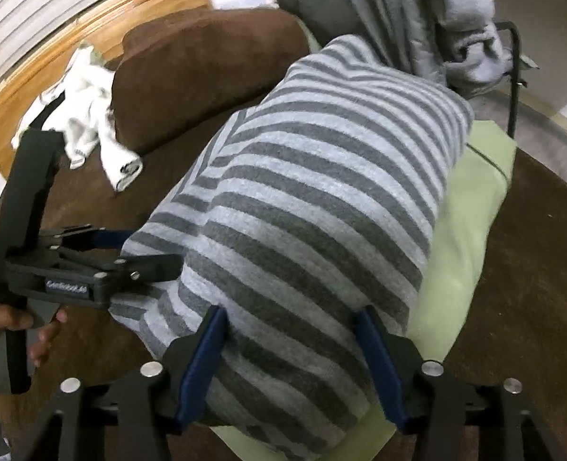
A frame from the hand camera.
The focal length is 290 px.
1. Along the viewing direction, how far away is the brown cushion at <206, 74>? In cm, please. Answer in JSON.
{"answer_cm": 49.1}
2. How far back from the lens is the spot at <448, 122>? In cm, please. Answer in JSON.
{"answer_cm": 16.9}
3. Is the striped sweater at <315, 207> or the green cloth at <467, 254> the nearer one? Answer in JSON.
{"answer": "striped sweater"}
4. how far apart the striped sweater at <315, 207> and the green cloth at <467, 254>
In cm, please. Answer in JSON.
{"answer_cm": 13.4}
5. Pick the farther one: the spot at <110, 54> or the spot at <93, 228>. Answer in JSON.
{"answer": "spot at <110, 54>"}
